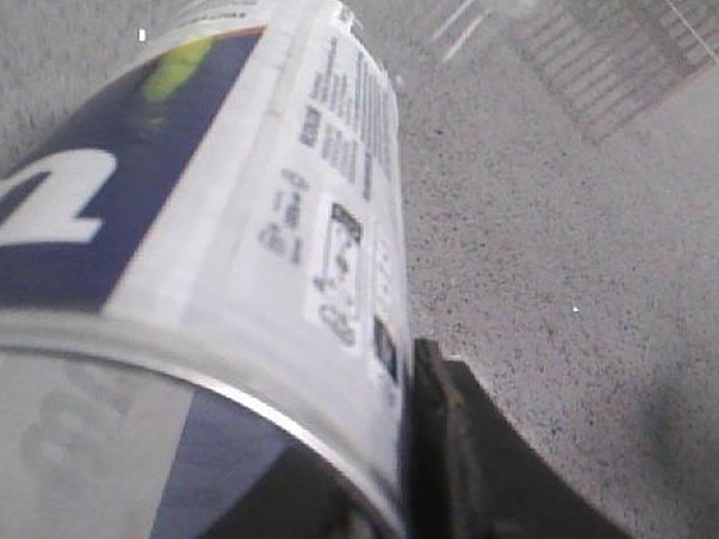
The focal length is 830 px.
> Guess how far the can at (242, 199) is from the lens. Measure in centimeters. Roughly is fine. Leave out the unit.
11
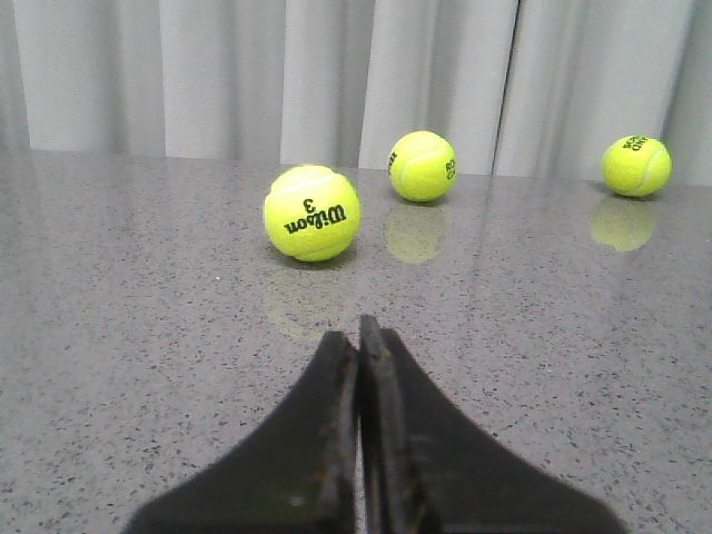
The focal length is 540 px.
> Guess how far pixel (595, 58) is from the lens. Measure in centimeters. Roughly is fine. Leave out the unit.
63
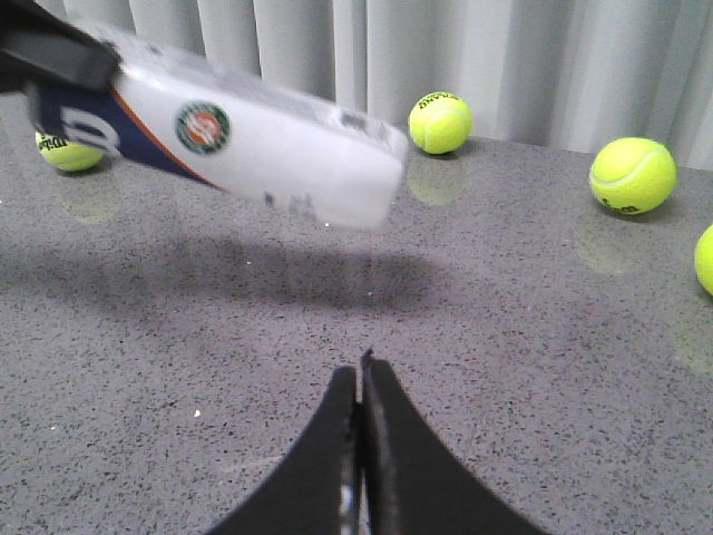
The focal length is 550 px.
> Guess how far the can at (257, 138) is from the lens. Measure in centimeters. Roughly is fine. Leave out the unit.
29
